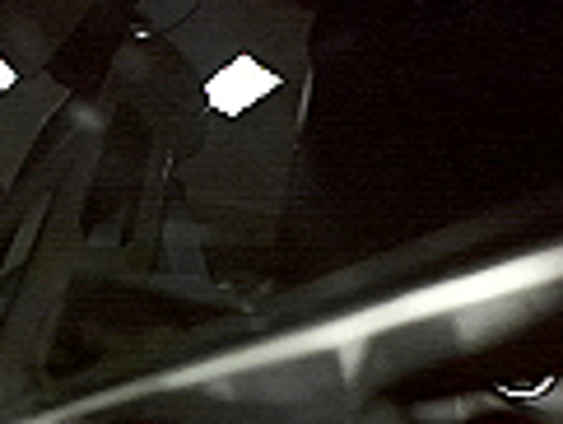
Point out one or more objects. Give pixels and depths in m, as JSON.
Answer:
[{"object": "pale bar", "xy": [402, 309], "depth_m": 0.098}]

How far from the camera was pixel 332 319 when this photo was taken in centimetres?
10.4

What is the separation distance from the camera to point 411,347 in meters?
0.097

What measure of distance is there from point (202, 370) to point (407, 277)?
0.062m

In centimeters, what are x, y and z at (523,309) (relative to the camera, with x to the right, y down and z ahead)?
(5.0, 2.0, 8.8)

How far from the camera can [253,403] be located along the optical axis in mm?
119

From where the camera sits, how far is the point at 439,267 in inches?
3.95

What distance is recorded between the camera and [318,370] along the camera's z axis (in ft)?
0.348

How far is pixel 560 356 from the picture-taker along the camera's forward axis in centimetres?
9.5

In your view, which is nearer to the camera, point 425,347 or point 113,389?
point 425,347

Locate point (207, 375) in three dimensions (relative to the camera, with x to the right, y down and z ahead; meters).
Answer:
(-0.021, 0.046, 0.118)

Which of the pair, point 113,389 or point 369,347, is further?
point 113,389

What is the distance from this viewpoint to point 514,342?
9.3 cm

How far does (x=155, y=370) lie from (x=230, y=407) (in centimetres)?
2.6

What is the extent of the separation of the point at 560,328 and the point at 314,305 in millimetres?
54

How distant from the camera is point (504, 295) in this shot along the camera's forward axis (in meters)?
0.089

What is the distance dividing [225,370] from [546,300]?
0.260 ft
